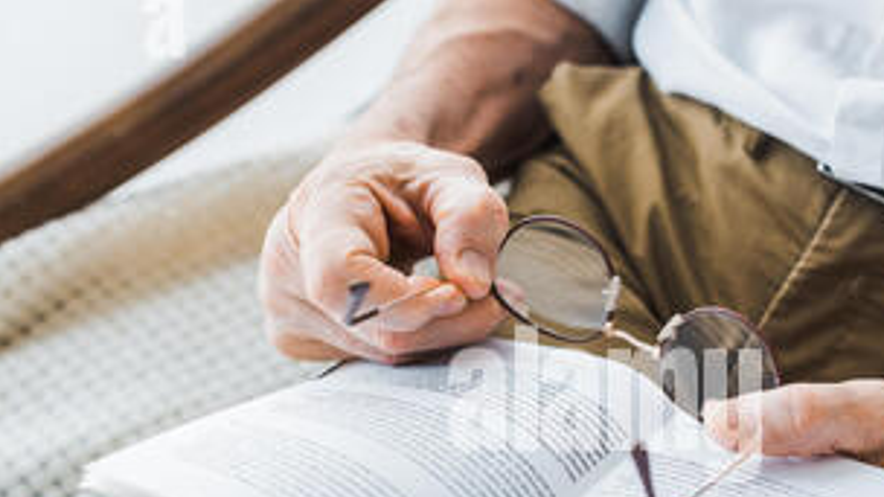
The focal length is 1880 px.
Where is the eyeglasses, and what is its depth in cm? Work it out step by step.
Position in the image: (585, 315)
Endpoints: (353, 292), (777, 385)
Apparent size = √((777 − 353)² + (385 − 292)²) = 434 px
Actual size ≈ 14.8 cm
Distance = focal length × actual size / apparent size = 1880 × 14.8 / 434 = 64.1 cm
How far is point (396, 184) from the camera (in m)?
0.663
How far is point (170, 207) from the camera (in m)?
0.873
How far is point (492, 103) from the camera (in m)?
0.793
